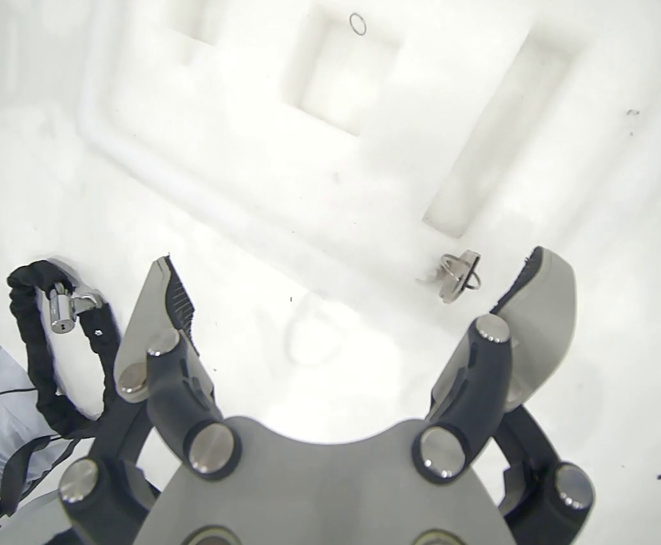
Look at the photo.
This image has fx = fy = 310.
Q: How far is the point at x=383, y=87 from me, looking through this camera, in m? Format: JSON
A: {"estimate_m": 0.135}
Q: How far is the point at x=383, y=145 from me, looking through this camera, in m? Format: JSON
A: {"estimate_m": 0.143}
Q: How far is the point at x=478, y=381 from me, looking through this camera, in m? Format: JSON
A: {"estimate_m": 0.074}
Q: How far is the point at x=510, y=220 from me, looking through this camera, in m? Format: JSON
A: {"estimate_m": 0.134}
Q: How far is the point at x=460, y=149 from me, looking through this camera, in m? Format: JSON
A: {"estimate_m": 0.133}
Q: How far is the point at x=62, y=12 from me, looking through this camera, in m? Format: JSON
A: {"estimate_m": 0.215}
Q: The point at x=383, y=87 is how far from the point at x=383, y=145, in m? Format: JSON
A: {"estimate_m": 0.027}
